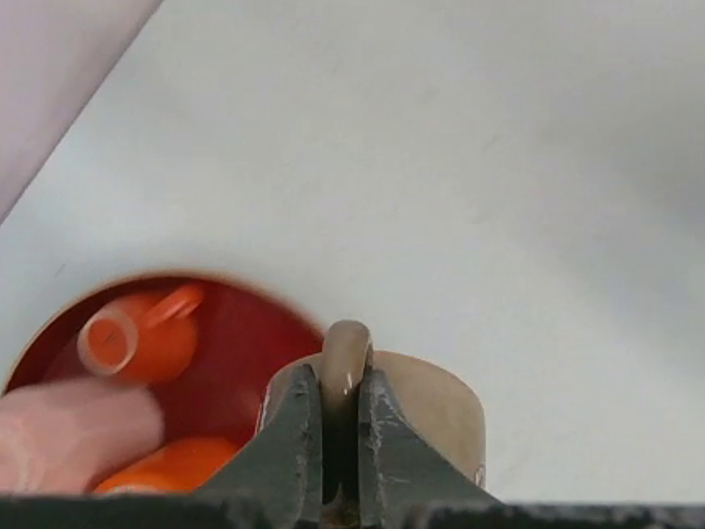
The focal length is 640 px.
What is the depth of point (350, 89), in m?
0.417
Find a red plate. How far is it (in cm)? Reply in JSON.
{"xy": [252, 334], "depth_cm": 42.8}
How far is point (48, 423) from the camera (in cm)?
35.5
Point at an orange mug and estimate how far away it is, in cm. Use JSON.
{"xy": [143, 336], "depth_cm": 39.2}
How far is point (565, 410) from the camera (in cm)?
38.6
